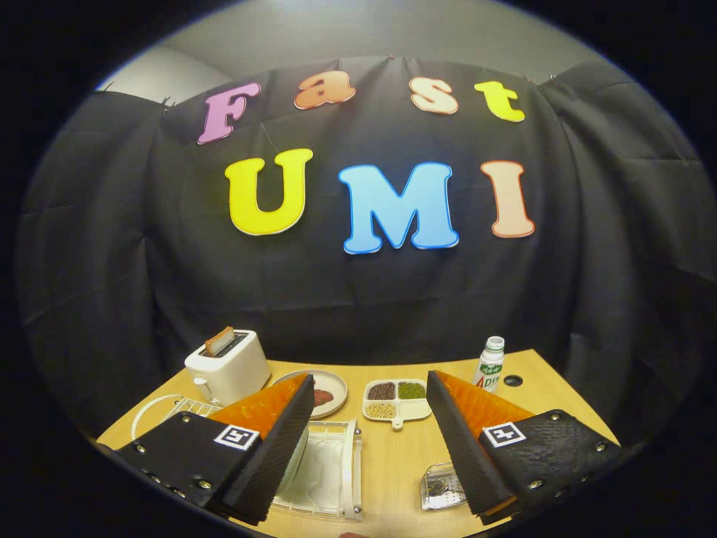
depth of the white toaster near column 228, row 364: 43.4 centimeters
the wooden table near column 397, row 455 / the small bottle near column 489, row 364 distance: 26.8 centimeters
closer one (the wooden table near column 397, row 455, the small bottle near column 489, row 364): The wooden table
pixel column 269, row 115 observed depth: 64.4 centimeters
